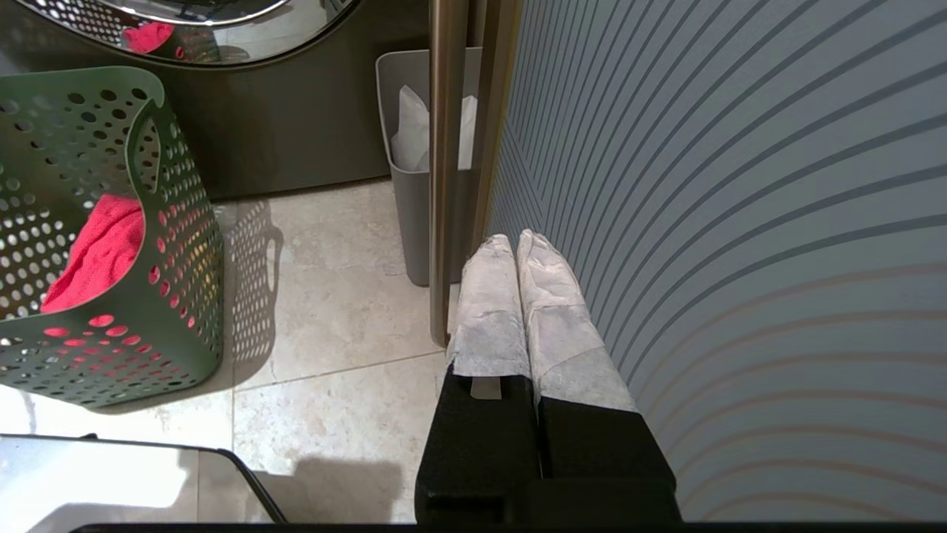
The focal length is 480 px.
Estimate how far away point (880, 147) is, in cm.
13.7
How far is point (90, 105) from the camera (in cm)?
67.0
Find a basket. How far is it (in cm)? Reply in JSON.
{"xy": [178, 243], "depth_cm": 60.7}
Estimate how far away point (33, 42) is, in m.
0.62
